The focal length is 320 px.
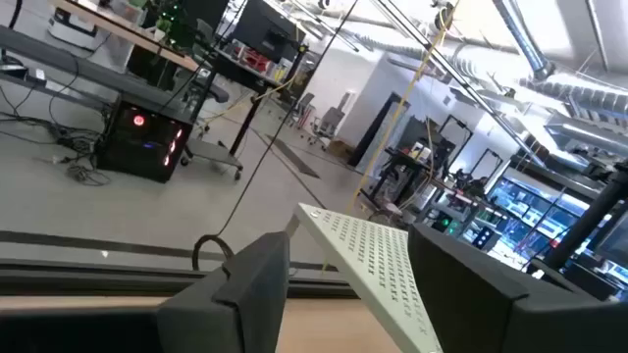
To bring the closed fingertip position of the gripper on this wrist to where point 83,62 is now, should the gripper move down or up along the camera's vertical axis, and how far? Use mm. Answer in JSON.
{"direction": "up", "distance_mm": 736}

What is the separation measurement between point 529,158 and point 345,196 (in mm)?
2591

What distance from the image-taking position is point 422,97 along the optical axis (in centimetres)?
488.9

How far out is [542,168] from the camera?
4206mm

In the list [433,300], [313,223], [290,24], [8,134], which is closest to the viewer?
[433,300]

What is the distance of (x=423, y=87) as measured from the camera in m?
4.88

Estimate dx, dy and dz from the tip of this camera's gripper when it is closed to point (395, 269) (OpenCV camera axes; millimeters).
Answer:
(68, 69, 202)

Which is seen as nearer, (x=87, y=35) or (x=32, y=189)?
(x=32, y=189)

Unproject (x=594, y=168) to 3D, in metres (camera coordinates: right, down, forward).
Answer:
(0.898, -0.038, 1.016)

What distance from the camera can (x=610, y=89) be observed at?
313.7 centimetres

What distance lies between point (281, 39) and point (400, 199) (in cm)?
279.9

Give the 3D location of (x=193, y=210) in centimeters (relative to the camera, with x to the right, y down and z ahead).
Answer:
(-82.7, 20.6, 213.8)

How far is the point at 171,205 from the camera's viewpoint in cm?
204.8

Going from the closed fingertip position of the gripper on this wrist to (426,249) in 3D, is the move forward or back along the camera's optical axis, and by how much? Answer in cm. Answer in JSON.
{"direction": "back", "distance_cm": 1.9}

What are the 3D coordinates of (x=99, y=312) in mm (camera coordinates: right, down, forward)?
(-25, 15, 36)

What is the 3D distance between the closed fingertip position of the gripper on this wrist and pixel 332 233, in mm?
202

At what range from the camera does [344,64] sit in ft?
16.73

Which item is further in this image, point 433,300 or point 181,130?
point 181,130

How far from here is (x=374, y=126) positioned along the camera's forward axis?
199.87 inches

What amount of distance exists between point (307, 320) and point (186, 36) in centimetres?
261.3

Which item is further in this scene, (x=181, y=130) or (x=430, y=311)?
(x=181, y=130)

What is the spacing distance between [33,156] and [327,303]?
2.10m

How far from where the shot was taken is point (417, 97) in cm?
491.1

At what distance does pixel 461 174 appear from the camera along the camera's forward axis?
456.0 cm

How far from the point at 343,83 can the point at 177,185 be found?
11.619 ft

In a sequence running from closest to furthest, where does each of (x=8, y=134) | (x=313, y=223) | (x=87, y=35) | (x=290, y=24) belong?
(x=313, y=223) < (x=8, y=134) < (x=290, y=24) < (x=87, y=35)

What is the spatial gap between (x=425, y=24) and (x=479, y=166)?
2145 millimetres
